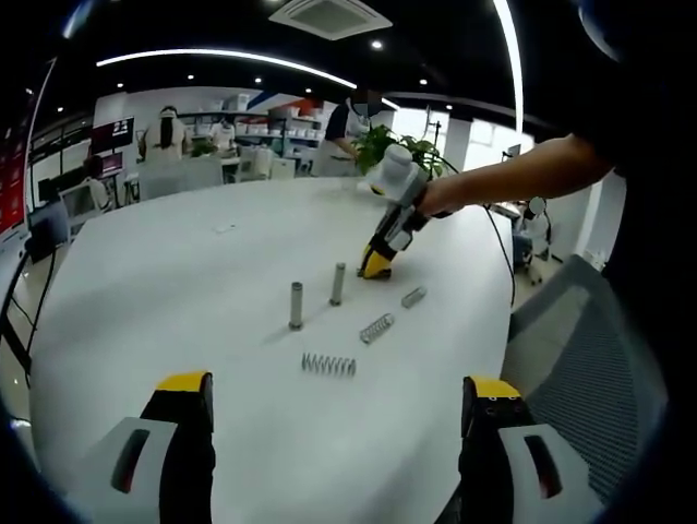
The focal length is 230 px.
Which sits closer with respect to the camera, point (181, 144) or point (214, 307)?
point (214, 307)

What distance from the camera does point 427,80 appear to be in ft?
10.913

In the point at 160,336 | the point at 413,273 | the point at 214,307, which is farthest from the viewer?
the point at 413,273

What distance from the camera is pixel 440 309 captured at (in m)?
0.318

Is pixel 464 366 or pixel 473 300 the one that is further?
pixel 473 300

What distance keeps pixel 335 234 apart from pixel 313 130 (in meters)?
4.821

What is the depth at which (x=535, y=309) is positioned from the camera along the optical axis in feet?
0.982

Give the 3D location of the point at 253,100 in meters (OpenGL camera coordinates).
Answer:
(-2.036, 3.552, -3.820)

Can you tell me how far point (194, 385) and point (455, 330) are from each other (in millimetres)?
299

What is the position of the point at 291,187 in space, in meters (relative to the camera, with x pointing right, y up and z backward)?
(-0.265, 0.354, -1.024)

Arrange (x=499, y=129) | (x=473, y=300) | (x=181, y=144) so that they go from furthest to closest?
(x=499, y=129), (x=181, y=144), (x=473, y=300)

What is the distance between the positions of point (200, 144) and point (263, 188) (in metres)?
2.730

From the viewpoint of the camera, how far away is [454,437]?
0.471 ft

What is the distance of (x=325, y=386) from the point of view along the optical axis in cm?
18.7

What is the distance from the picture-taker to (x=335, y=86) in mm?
4331

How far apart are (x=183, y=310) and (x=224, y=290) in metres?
0.067

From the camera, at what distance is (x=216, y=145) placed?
2.851m

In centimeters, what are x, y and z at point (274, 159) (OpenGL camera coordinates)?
(-100.3, 140.3, -281.7)

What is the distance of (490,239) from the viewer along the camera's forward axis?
72.9 centimetres

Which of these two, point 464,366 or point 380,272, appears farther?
point 380,272

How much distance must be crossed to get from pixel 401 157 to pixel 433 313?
221mm

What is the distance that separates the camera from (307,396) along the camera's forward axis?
0.174m

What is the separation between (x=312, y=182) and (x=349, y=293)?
1015 mm
